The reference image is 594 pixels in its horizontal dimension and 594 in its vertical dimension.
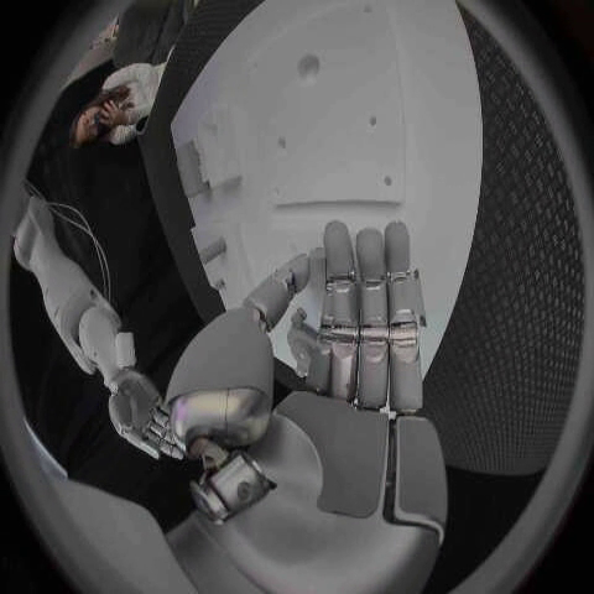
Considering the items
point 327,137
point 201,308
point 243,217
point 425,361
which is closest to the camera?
point 327,137

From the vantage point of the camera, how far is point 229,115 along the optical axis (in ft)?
0.392

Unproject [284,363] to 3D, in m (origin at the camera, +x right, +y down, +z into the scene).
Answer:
(-0.030, 0.101, 0.314)

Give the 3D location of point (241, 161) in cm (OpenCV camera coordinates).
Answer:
(-5.9, -11.2, 14.6)

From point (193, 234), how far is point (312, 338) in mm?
259

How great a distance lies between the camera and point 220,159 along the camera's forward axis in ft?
0.445

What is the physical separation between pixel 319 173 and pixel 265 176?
0.061m

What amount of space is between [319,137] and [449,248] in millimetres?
104

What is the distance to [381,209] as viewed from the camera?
0.331 feet

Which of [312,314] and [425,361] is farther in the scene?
[312,314]

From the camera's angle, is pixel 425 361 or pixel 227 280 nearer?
pixel 425 361

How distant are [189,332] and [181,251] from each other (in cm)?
110.8

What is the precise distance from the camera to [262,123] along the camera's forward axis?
0.109 metres

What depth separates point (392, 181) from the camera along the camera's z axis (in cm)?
8.3

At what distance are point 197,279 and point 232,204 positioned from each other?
0.340 metres

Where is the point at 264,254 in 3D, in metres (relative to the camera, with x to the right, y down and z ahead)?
(-0.041, -0.040, 0.192)

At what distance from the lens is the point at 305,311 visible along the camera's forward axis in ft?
0.648

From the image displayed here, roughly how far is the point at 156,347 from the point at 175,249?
103.1cm

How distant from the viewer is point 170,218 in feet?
1.225

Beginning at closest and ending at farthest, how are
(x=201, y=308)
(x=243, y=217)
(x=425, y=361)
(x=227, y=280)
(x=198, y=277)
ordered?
(x=425, y=361) < (x=243, y=217) < (x=227, y=280) < (x=198, y=277) < (x=201, y=308)

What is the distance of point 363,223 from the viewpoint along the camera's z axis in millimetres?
113

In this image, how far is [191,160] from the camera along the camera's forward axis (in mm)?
156

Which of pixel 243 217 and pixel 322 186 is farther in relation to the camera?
pixel 243 217
